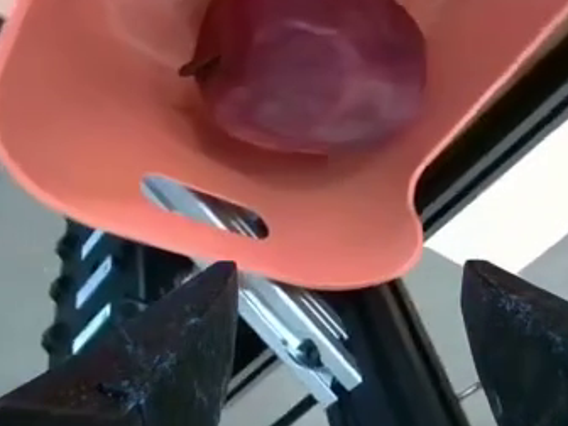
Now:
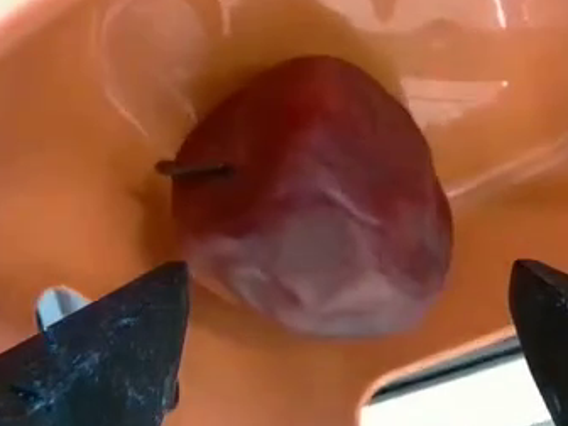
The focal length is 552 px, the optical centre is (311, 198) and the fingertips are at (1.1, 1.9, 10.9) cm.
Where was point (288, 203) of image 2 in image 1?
[268, 44]
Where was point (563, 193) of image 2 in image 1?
out of view
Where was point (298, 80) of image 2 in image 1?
out of view
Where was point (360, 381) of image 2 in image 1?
[404, 171]
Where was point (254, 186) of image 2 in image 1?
[241, 45]
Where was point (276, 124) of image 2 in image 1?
out of view
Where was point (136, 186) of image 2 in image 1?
[178, 103]
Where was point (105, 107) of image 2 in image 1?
[130, 51]
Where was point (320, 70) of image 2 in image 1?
out of view
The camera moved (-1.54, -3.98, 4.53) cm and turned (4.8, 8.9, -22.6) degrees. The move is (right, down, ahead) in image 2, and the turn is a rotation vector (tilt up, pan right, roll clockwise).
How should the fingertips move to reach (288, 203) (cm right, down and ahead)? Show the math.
In image 1: (268, 44)
Lens distortion: small
Corrected for the turn = (268, 44) rotated by (-4.8, -8.9, 22.6) degrees = (238, 68)
Parallax in y = 68 - 203 = -135 px
Pixels from centre = 68 - 198 = -130 px
Depth = (focal length * move down - pixels from centre * move ahead) / parallax = (552 * (-3.98) - (-130) * 4.53) / (-135) = (-2196.96 - (-588.9)) / (-135) = -1608.06 / (-135) = 11.9 cm
Right of the camera = (x - centre x) * depth / focal length = (288 - 311) * 11.9 / 552 = -0.5 cm
Down from the camera = (y - centre y) * depth / focal length = (203 - 198) * 11.9 / 552 = 0.1 cm
From the fingertips = (right, down, depth) - fingertips = (-0.5, 0.1, 11.9) - (1.1, 1.9, 10.9) = (-1.6, -1.8, 1.0) cm
Would the fingertips close on that exact spot? no
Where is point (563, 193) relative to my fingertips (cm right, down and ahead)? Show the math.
In image 1: out of view, so can't triangulate
Depth by eye ~ 16.4 cm
Right of the camera = (x - centre x) * depth / focal length = (563 - 311) * 16.4 / 552 = 7.5 cm
Down from the camera = (y - centre y) * depth / focal length = (193 - 198) * 16.4 / 552 = -0.1 cm
From the fingertips = (right, down, depth) - fingertips = (7.5, -0.1, 16.4) - (1.1, 1.9, 10.9) = (6.4, -2.0, 5.5) cm
Would the fingertips close on that exact spot? no
